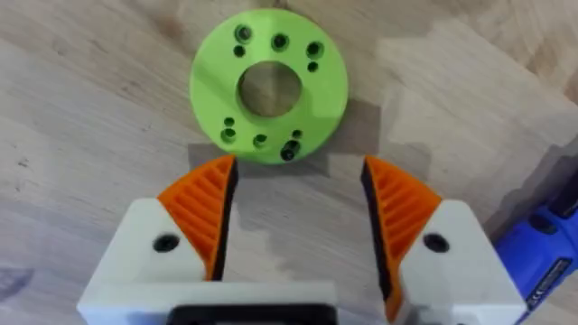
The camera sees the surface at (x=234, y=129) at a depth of 19.3cm.
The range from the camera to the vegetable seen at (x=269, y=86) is 20.3cm.
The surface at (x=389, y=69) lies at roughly 20.5cm from the camera.
